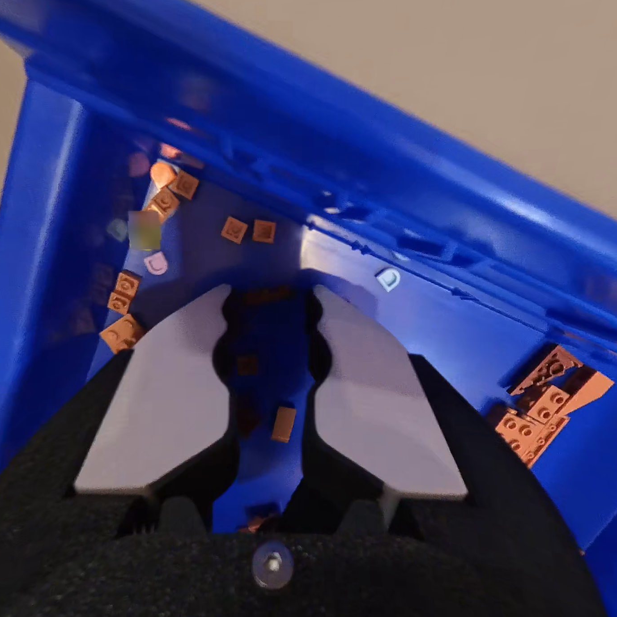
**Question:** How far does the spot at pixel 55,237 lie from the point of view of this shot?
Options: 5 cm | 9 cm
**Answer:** 9 cm

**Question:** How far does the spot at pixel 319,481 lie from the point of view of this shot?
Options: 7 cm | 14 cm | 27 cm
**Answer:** 7 cm

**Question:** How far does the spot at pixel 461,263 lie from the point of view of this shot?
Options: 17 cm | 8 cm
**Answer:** 8 cm

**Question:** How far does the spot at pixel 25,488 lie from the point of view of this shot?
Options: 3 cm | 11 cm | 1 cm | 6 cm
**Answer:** 6 cm

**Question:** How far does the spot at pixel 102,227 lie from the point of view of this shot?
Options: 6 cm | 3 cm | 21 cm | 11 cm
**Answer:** 11 cm

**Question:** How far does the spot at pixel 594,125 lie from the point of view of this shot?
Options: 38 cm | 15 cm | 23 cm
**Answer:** 15 cm

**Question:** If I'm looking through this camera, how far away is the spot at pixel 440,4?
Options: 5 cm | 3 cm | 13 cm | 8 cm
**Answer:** 13 cm

